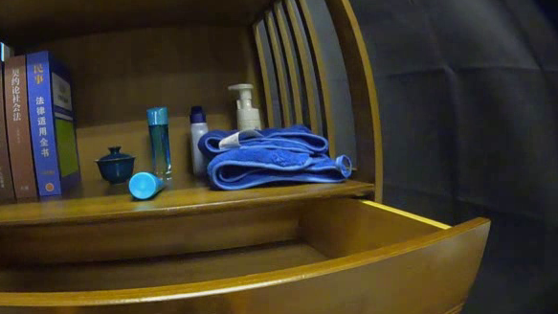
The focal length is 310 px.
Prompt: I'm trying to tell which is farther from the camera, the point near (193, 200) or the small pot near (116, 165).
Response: the small pot

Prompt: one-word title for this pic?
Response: Shelf

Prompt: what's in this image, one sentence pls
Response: A wooden unit with an open, empty-looking drawer below a shelf holding books, bottles, a small dark lidded pot and folded blue cloth.

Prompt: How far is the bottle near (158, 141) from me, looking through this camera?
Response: 0.522 metres

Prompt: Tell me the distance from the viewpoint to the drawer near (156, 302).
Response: 0.114 metres

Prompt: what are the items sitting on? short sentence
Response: They're on a brown wooden shelf.

